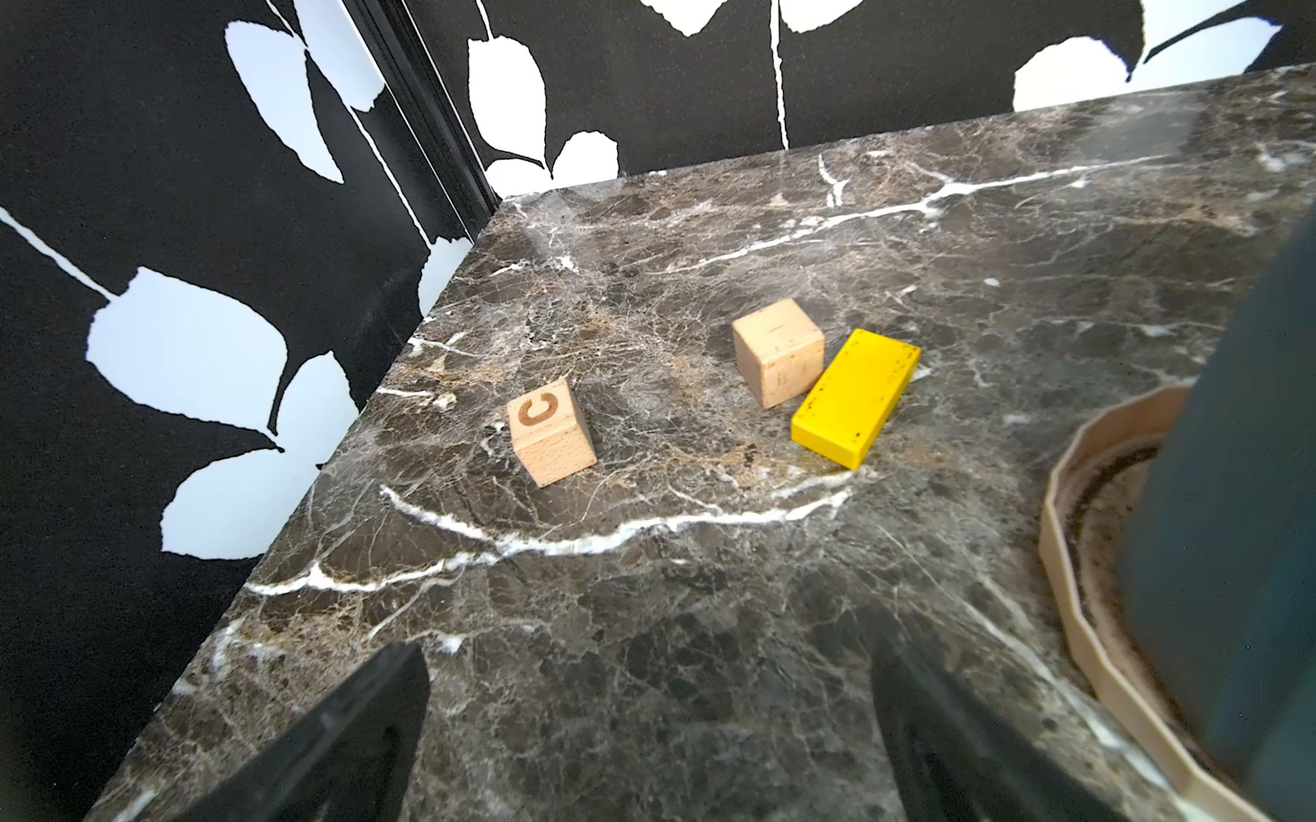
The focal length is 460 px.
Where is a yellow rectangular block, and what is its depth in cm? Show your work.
Position in the image: (838, 420)
Endpoints: (819, 453), (887, 338)
Size in the image = √((887 - 819)² + (453 - 338)²) = 134 px
Real size ≈ 5.8 cm
Distance = focal length · real size / size in the image = 460 · 5.8 / 134 = 19.9 cm
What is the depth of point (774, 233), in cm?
29.6
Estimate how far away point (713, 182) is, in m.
0.359
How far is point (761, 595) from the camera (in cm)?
16.3
